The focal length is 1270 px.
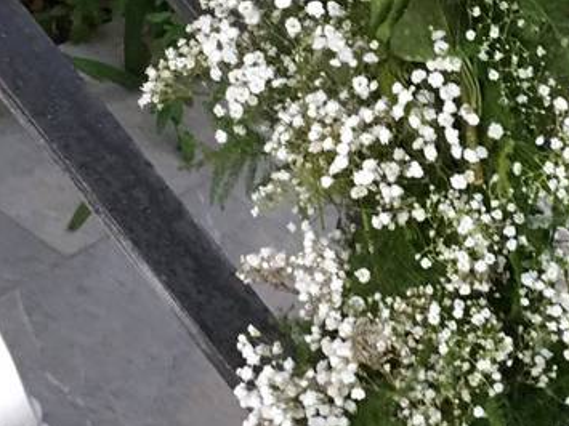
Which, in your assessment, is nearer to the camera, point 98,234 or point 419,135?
point 419,135

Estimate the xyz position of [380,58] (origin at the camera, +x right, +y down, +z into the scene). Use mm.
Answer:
(65, -104, 863)

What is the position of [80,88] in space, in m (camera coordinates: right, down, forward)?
(-0.18, -0.11, 1.19)

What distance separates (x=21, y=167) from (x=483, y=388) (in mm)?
1943

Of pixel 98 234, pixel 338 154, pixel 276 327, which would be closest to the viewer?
pixel 338 154

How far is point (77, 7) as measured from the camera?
287cm

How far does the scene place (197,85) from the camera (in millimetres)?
1043

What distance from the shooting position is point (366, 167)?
0.83 metres

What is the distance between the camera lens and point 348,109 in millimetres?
877

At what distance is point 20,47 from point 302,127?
0.42 m

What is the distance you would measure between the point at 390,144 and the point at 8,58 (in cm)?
47

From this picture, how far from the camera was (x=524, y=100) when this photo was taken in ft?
2.83

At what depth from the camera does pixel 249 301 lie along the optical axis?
3.49 feet

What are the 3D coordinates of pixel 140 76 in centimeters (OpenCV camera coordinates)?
(-30, -29, 278)

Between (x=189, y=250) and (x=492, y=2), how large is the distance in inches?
14.4

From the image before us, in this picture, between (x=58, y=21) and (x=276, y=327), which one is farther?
(x=58, y=21)

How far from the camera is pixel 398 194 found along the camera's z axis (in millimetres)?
833

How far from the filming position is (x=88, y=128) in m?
1.17

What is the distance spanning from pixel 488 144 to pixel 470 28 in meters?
0.08

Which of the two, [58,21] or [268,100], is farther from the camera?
[58,21]

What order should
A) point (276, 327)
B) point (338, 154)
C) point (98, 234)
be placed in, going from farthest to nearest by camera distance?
point (98, 234) → point (276, 327) → point (338, 154)

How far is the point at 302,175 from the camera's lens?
88 centimetres

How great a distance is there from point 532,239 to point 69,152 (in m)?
0.45
